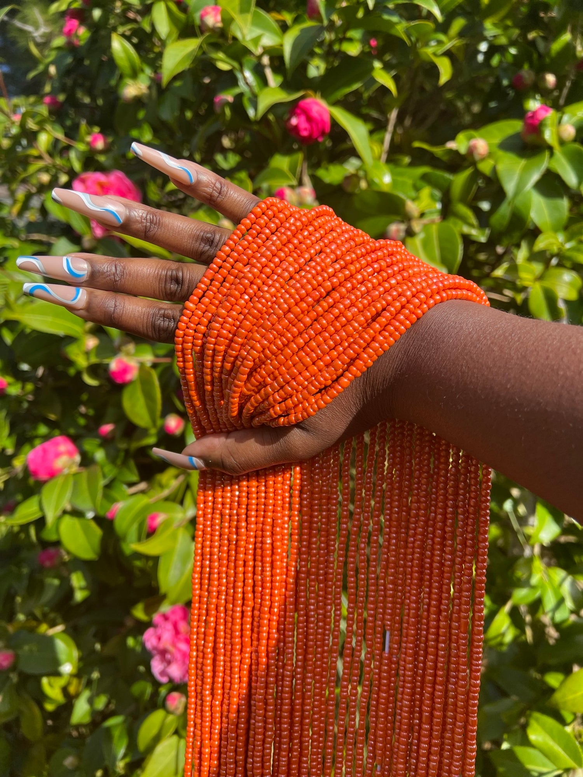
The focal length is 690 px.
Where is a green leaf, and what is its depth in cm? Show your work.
Pixel: (176, 568)
Opposite edges: (171, 602), (182, 527)
Span in the image = sqrt((182 - 171)^2 + (602 - 527)^2) = 76 px
Real span: about 5.2 cm
Distance = focal length * real span / span in the image = 690 * 5.2 / 76 = 47.2 cm
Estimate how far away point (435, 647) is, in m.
0.37
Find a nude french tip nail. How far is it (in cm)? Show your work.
Pixel: (91, 206)
Opposite edges: (53, 192), (124, 217)
Span in the image = sqrt((124 - 53)^2 + (217 - 192)^2) = 75 px
Real span: about 3.8 cm
Distance = focal length * real span / span in the image = 690 * 3.8 / 75 = 35.0 cm
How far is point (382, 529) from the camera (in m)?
0.40
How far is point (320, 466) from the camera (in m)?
0.39
